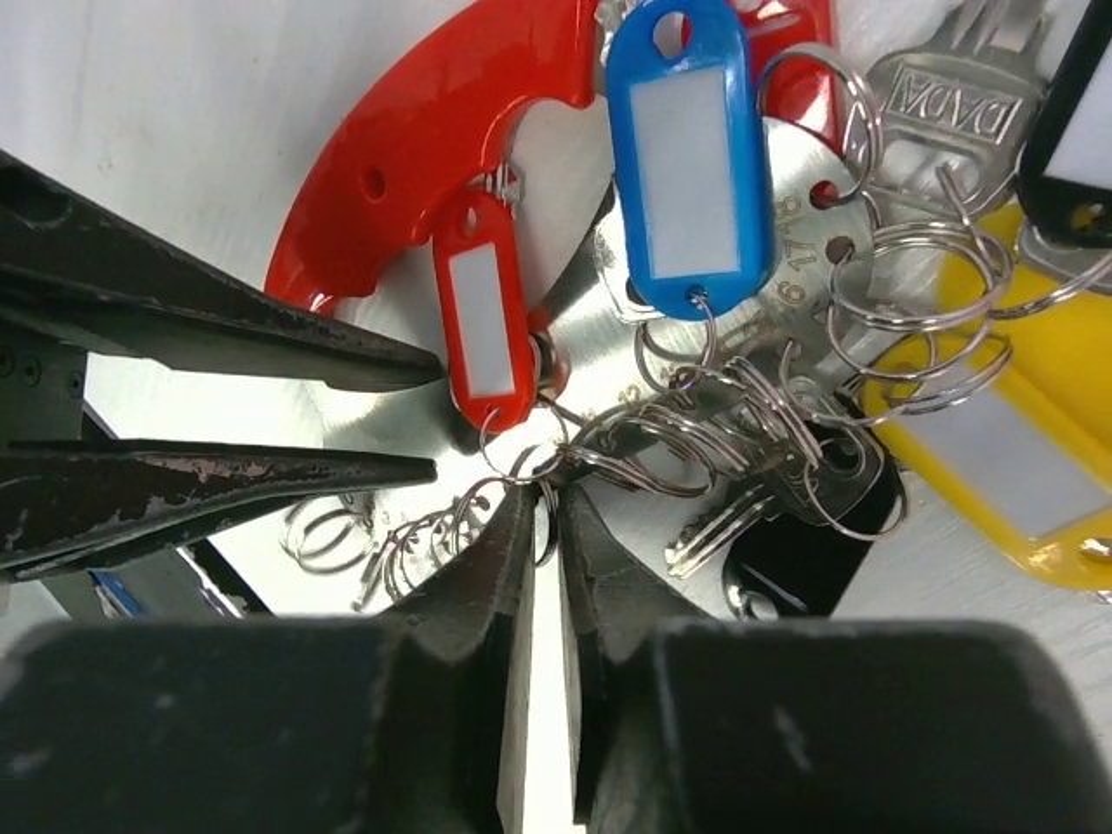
true distance the blue-tagged key seen at (685, 120) to the stamped key seen at (959, 94) (m) = 0.04
the red-tagged key seen at (492, 365) size along longest axis (m) = 0.05
estimated depth of the stamped key seen at (959, 94) (m) = 0.09
deeper object, the red-tagged key seen at (492, 365) vs the blue-tagged key seen at (685, 120) = red-tagged key
